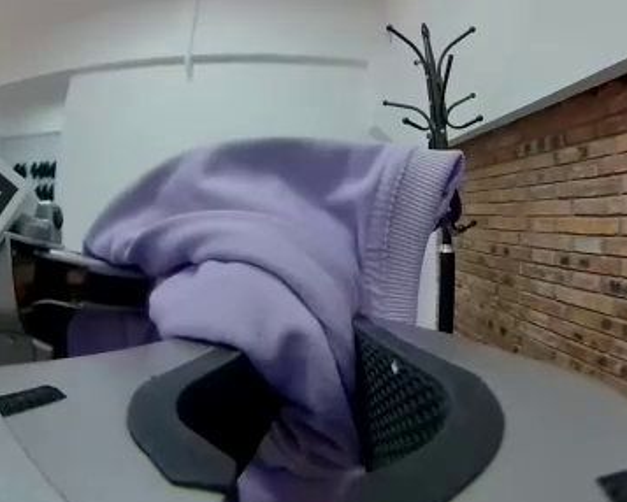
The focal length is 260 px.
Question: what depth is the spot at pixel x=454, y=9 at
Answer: 0.78 metres

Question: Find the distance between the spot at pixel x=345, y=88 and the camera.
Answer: 1.49 metres

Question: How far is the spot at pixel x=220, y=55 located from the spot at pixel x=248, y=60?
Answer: 0.19 metres

